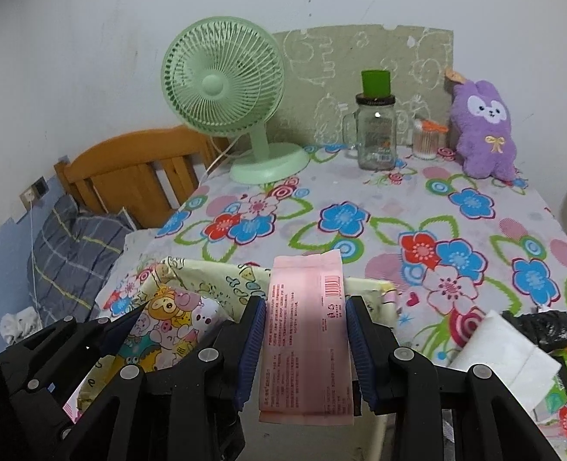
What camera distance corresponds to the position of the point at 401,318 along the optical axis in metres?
0.240

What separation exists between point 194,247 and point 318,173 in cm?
27.0

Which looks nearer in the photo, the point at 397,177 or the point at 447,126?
the point at 397,177

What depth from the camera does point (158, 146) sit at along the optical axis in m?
0.703

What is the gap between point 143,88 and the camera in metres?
0.623

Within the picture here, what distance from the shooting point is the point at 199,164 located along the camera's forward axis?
29.52 inches

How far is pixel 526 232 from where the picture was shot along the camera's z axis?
0.276 metres

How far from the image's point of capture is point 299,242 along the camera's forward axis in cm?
36.1

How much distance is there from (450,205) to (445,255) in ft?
0.385

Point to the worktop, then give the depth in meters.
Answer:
(394,217), 0.364 meters

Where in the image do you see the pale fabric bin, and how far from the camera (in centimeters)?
(203, 282), 22.2 centimeters

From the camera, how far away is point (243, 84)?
36.2cm

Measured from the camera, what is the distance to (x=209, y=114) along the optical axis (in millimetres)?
404

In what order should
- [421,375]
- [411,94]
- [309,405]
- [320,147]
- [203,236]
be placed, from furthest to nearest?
1. [320,147]
2. [411,94]
3. [203,236]
4. [309,405]
5. [421,375]

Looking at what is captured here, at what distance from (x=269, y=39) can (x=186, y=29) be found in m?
0.139

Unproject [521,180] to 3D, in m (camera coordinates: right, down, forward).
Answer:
(0.482, -0.108, 0.376)

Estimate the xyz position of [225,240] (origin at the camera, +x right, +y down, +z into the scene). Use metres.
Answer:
(-0.088, 0.015, 0.398)

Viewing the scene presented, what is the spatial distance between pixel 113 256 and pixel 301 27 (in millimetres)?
852

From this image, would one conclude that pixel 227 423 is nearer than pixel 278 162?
Yes

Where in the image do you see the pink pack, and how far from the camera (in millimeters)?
(305, 338), 112 millimeters
